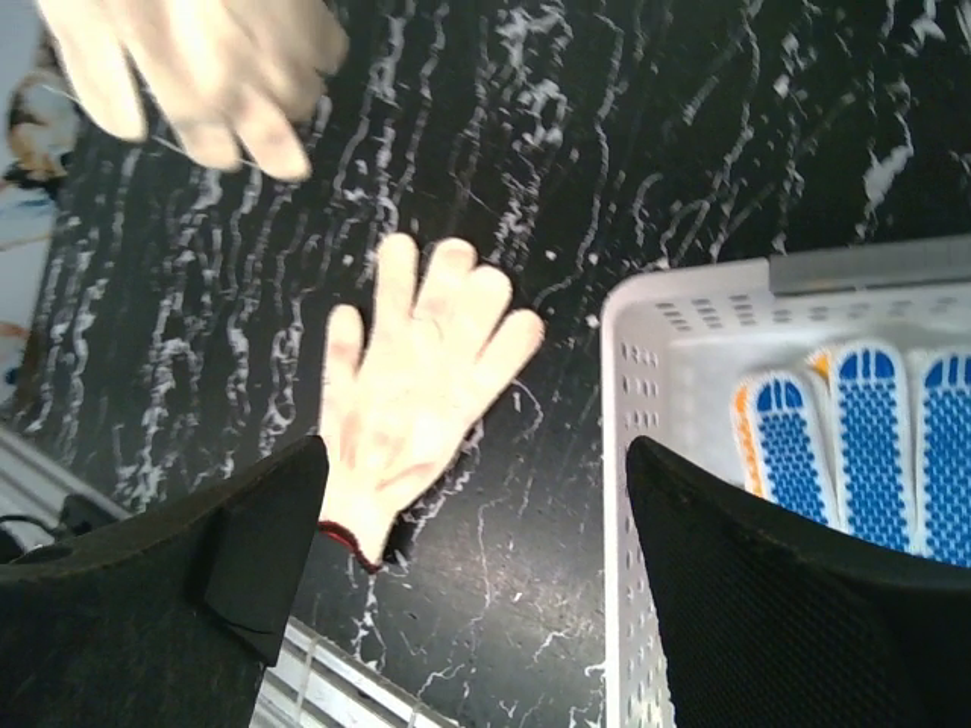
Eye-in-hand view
Operator: With 12 o'clock as straight ahead, which is closer to the direction of the dark red cuff @ 331,530 for a viewer at the camera looking where it looks: 9 o'clock or 3 o'clock?
Robot: 9 o'clock
Operator: If the gripper must move toward the dark red cuff @ 331,530, should it shift right or left in the camera image?
Robot: left
Operator: If you scatter-plot the objects' pixel coordinates on matplotlib's default y-up axes without inverting them, which of the dark red cuff @ 331,530 or the glove @ 446,349 is plotted lower?
Robot: the glove
